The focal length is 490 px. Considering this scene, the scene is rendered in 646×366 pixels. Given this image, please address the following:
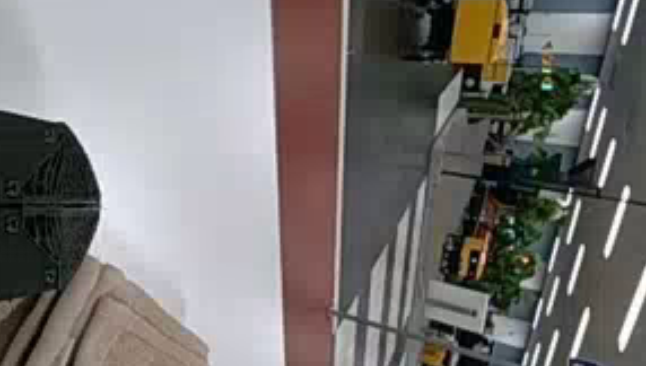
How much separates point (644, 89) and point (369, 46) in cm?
701.8

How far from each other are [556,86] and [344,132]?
6873mm

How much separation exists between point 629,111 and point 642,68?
73.7cm

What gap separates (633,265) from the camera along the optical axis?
701.0cm

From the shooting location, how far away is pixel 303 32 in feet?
8.14

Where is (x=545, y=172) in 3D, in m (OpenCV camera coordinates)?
(2.775, -0.118, 6.551)

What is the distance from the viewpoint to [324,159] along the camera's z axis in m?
3.04

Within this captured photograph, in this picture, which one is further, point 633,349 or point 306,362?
point 633,349

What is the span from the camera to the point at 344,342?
4246mm

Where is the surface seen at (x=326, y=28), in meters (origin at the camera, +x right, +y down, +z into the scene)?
(0.010, -0.848, 2.749)

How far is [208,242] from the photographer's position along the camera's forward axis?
0.39 m

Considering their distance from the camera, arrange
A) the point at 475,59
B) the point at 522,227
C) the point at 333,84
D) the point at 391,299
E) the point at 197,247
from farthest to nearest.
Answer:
the point at 522,227, the point at 391,299, the point at 475,59, the point at 333,84, the point at 197,247

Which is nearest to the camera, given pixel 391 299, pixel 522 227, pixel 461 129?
pixel 391 299

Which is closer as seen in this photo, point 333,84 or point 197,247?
point 197,247

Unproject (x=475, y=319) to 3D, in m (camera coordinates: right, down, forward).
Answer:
(2.274, 2.073, 7.612)

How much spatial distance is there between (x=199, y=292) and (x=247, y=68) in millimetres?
188

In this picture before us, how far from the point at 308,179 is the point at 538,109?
6958 mm

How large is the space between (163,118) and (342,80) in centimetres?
288.0

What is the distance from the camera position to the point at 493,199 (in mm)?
14097

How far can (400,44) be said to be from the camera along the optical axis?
4376 mm

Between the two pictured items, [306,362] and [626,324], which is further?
[626,324]

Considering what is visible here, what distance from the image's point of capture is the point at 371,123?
3935 mm

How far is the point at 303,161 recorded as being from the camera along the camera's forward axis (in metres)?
2.76
